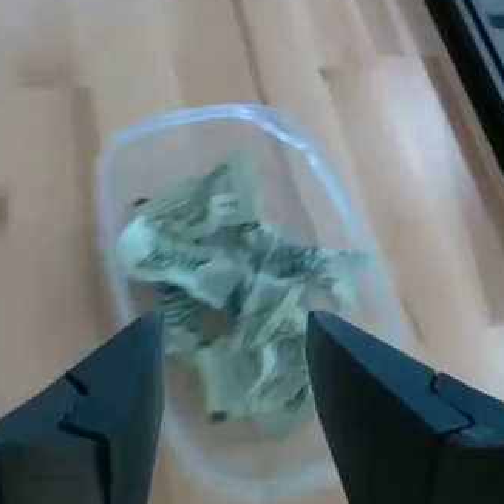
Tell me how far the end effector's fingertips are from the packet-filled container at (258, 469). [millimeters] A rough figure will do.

about 116 mm

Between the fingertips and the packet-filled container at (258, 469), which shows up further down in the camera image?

the packet-filled container at (258, 469)

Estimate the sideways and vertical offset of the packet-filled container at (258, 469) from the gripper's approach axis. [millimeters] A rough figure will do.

right: 13 mm and down: 96 mm

